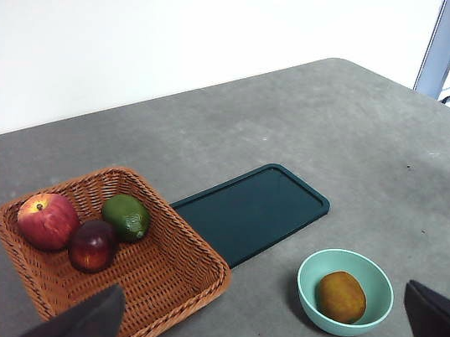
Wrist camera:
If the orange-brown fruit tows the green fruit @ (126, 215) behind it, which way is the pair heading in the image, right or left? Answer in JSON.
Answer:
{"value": "right"}
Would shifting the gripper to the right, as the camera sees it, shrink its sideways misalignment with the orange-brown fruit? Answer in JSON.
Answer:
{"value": "yes"}
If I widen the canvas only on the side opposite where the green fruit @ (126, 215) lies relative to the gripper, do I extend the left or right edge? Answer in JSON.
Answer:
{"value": "right"}
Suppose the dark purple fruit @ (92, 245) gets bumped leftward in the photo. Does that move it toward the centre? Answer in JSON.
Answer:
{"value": "no"}
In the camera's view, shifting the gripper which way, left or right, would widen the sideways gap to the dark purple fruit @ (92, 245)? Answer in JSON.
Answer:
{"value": "right"}
